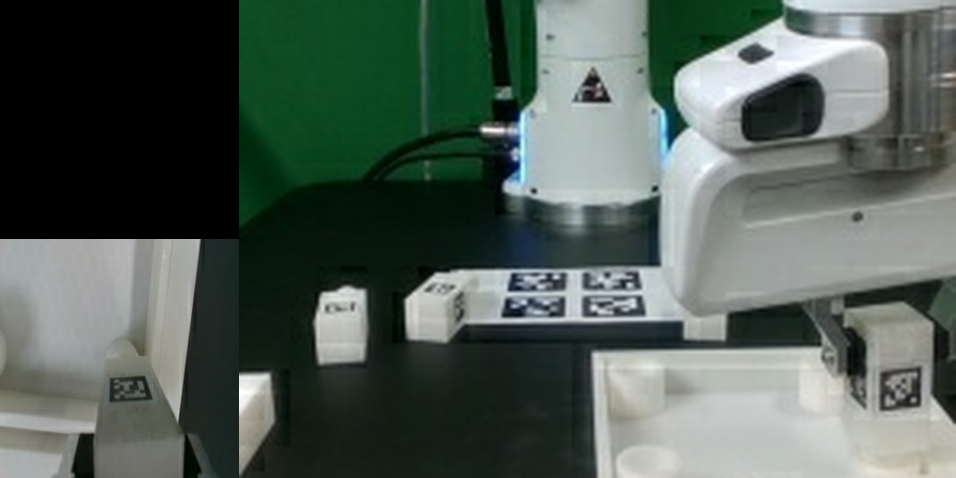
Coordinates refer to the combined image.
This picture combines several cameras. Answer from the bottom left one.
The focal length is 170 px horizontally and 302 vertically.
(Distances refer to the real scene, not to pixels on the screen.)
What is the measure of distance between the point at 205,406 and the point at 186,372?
0.031 m

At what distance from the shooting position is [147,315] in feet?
0.486

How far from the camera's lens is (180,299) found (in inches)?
4.88

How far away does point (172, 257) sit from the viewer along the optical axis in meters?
0.119

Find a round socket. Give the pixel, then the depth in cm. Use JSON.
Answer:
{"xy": [125, 348], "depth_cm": 13.8}

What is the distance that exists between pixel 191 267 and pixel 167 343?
0.035 m

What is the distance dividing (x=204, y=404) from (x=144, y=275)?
0.311ft

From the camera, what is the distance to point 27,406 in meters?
0.133

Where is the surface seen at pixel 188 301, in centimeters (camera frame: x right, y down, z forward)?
(4.9, -2.3, 12.5)

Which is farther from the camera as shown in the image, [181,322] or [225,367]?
[225,367]

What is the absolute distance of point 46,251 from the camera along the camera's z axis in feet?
0.441

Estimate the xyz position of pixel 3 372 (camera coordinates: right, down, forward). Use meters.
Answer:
(-0.099, 0.007, 0.142)

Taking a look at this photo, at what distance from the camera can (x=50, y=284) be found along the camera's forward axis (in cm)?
13.8

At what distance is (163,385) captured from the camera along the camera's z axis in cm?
13.2

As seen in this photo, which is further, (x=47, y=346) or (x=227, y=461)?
(x=227, y=461)

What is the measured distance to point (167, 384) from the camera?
0.434ft

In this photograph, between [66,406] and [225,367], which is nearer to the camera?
[66,406]

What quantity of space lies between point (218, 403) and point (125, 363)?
0.394 feet
